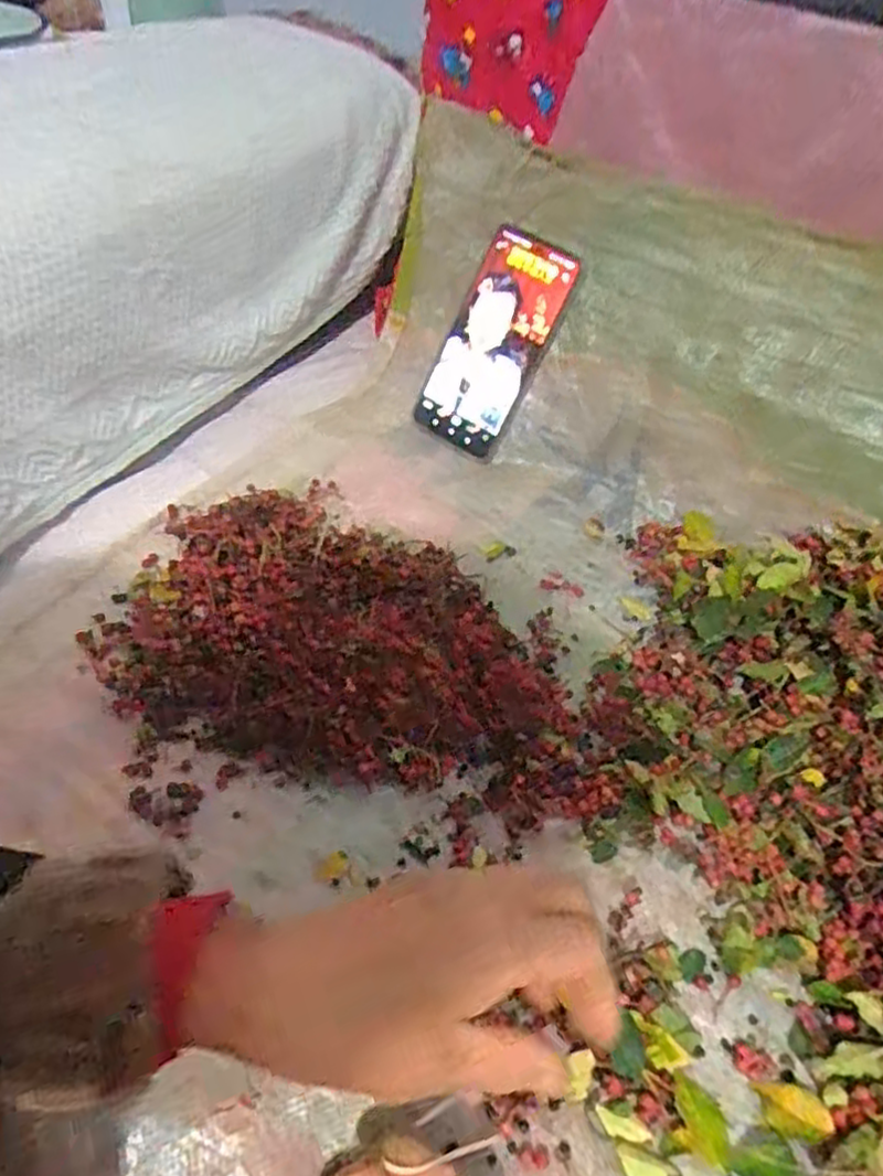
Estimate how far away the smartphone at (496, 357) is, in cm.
61.3
